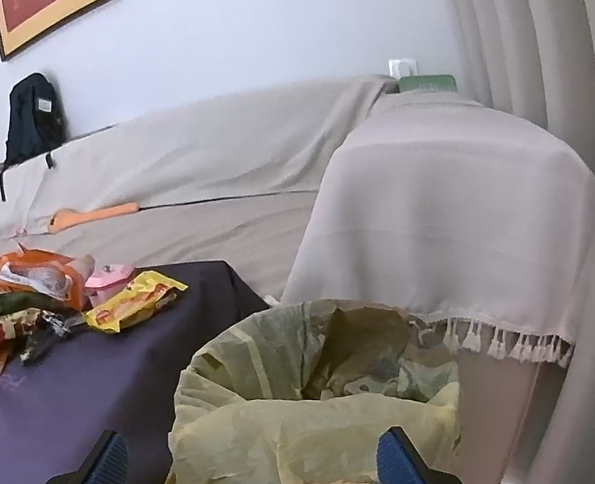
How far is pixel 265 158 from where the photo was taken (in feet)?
3.526

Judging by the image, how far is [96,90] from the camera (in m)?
1.379

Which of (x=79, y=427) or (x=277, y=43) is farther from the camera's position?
(x=277, y=43)

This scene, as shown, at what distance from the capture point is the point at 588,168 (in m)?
0.345

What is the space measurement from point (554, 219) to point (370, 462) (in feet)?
1.060

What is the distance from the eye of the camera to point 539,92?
0.491 metres

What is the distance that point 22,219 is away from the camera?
136.1cm

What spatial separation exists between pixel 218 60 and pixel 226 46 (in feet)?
0.176

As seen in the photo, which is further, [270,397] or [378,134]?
[378,134]

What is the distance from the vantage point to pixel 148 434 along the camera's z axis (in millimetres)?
278

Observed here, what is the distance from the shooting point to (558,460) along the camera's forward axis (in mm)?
378

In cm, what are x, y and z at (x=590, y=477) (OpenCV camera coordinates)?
(36.1, 24.6, 33.3)

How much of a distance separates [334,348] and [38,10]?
1.788 m

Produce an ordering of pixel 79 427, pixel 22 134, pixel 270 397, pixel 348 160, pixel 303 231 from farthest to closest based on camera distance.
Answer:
pixel 22 134 → pixel 303 231 → pixel 348 160 → pixel 270 397 → pixel 79 427

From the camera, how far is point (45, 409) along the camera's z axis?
274 mm

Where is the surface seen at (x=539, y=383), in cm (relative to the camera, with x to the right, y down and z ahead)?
(33.0, 16.7, 45.6)

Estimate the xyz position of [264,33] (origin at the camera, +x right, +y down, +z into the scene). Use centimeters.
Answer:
(-8.5, -68.2, 120.5)

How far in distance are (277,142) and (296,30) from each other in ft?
1.437

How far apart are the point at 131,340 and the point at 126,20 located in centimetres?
136.1

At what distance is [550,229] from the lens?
0.379 metres

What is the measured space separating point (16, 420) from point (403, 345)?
0.339 m

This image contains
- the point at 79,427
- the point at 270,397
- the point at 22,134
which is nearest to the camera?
the point at 79,427
